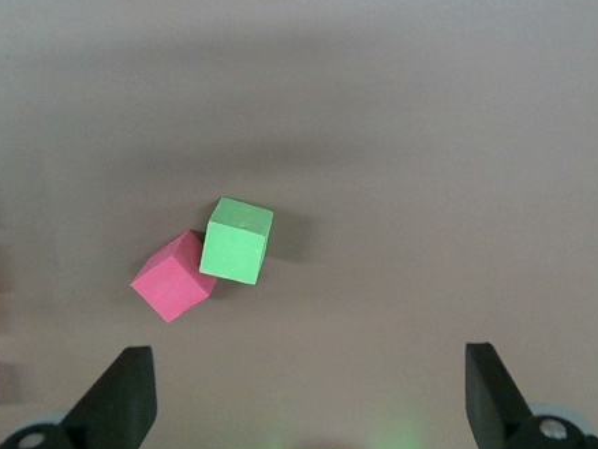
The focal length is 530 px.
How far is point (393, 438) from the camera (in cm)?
67.9
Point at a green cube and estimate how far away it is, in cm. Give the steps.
Pixel: (238, 232)
Opposite edges: (227, 279), (244, 204)
Span in pixels = sqrt((244 - 227)**2 + (279 - 204)**2) = 77 px
Physical span ~ 7.9 cm
Distance from the camera = focal length * physical span / span in pixels = 530 * 7.9 / 77 = 54.4 cm
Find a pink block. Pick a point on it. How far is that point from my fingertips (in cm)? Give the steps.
Where the fingertips would meet: pixel (311, 352), depth ~ 16.4 cm
Pink block: pixel (171, 281), depth ~ 54.5 cm
Forward = object depth - fingertip depth = 54.5 - 16.4 = 38.1 cm
Right of the fingertips ~ -17.0 cm
Down from the fingertips ~ 6.6 cm
Distance = sqrt(forward**2 + right**2 + down**2) = sqrt(38.1**2 + (-17.0)**2 + 6.6**2) = 42.2 cm
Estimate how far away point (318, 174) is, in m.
0.566
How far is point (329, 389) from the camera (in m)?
0.657
